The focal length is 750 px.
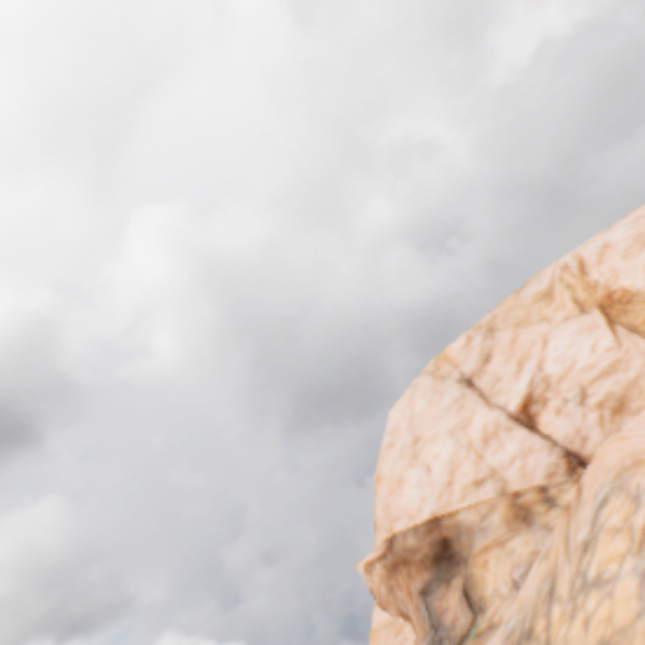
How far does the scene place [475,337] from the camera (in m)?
43.9

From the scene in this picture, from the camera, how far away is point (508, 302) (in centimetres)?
4268

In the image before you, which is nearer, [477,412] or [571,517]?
[571,517]

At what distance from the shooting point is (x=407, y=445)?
141 feet

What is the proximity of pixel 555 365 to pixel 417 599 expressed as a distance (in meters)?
12.5

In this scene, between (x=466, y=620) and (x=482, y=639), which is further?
(x=466, y=620)

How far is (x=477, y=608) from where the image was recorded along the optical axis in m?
31.4

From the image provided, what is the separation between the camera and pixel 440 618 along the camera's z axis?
33644 mm

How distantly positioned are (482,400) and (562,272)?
7.59m

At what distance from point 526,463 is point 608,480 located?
2176cm

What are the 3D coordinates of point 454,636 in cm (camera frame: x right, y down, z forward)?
(481, 1237, 3193)

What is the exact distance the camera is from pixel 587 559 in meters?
15.3

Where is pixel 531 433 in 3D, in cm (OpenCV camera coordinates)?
(914, 501, 3737)

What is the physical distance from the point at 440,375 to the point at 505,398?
556 cm

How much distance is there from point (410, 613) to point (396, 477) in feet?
24.6

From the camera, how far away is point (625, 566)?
14.0 metres

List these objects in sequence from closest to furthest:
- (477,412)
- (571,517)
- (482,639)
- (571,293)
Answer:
(571,517) < (482,639) < (571,293) < (477,412)

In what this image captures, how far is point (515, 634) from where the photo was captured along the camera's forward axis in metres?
17.4

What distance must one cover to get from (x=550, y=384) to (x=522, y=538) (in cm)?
963

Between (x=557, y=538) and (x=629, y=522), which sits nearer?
(x=629, y=522)

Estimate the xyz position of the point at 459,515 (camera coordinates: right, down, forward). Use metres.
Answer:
(5.83, 8.78, 36.85)

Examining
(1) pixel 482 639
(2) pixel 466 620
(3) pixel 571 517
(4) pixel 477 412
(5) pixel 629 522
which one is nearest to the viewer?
(5) pixel 629 522

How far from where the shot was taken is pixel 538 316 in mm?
40043
